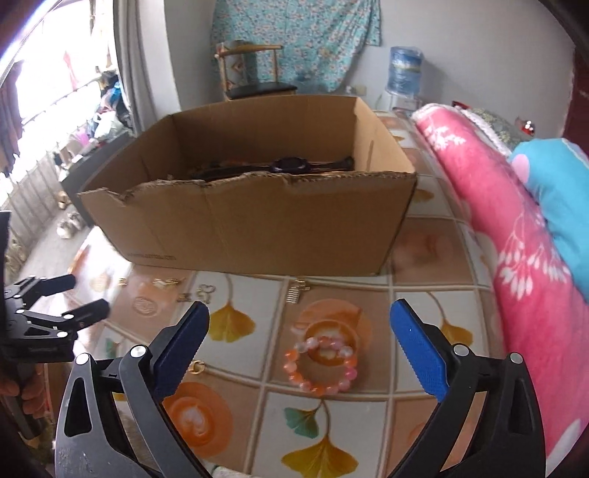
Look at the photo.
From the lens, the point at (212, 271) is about 0.214 metres away.
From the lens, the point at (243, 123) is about 0.317 metres away.
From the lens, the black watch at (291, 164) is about 0.314 metres away.
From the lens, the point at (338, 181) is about 0.126 metres away.
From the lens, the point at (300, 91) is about 1.488 metres away.
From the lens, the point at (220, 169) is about 0.325 metres away.
